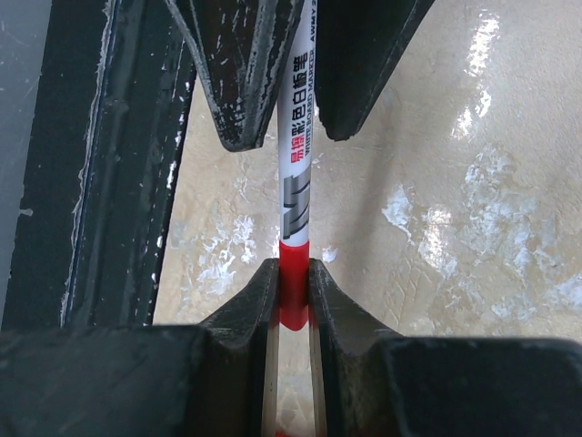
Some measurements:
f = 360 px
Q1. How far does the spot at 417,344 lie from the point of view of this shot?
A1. 41 millimeters.

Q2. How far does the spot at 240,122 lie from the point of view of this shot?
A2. 93 millimeters.

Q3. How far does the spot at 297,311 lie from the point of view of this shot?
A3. 136 millimeters.

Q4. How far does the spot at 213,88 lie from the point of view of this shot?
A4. 87 millimeters.

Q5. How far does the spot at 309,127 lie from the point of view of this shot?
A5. 103 millimeters.

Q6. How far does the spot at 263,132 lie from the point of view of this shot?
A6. 98 millimeters.

